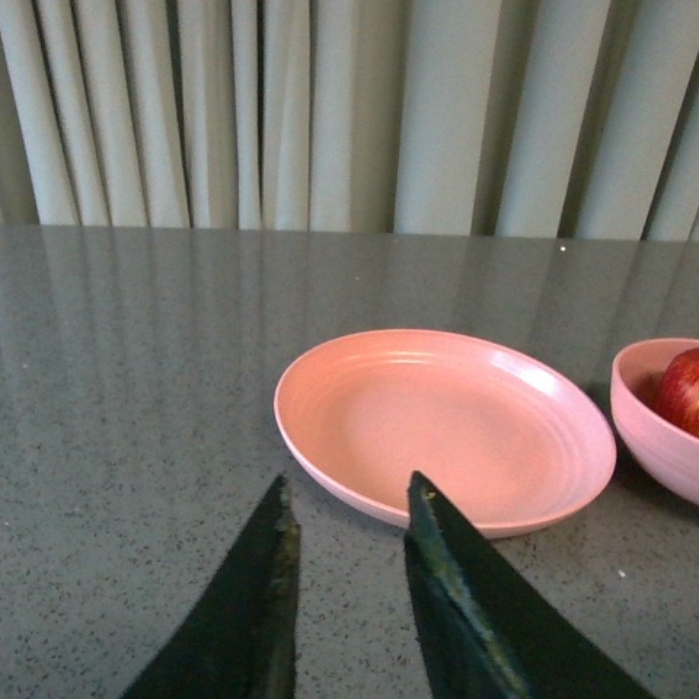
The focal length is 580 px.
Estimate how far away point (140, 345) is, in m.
0.467
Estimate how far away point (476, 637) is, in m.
0.068
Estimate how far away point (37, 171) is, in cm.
70.7
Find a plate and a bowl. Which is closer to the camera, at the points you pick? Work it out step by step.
Plate: at (446, 421), depth ~ 37.5 cm
Bowl: at (680, 452), depth ~ 28.1 cm
Comparison: 28.1 < 37.5
Closer to the camera: bowl
